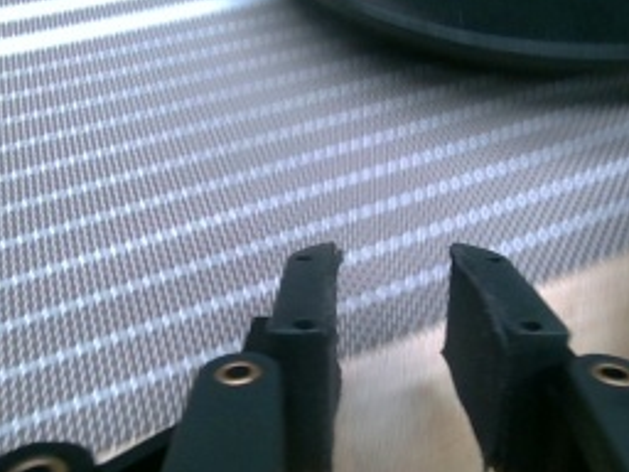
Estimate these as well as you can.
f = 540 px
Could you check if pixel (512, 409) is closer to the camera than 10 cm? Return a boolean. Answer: True
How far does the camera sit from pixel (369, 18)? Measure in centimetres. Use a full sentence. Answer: The camera is separated from pixel (369, 18) by 16.0 cm.
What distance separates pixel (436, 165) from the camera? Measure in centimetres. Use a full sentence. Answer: The distance from the camera to pixel (436, 165) is 15.5 cm.
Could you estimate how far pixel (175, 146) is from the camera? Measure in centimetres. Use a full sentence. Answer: In camera coordinates, pixel (175, 146) has a depth of 16.2 cm.
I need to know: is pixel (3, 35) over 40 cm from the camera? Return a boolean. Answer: False
